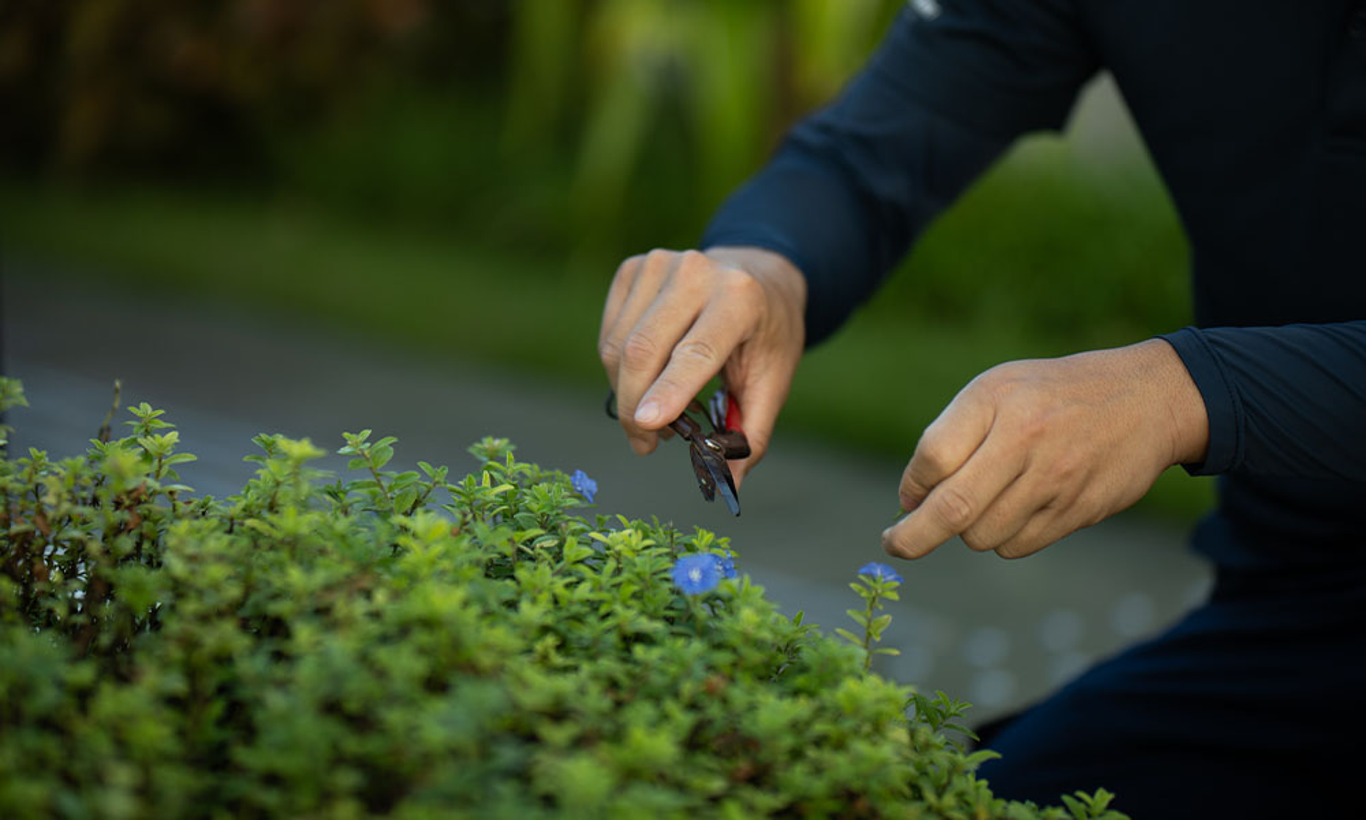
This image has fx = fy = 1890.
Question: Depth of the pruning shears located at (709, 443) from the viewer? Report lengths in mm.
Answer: 978 mm

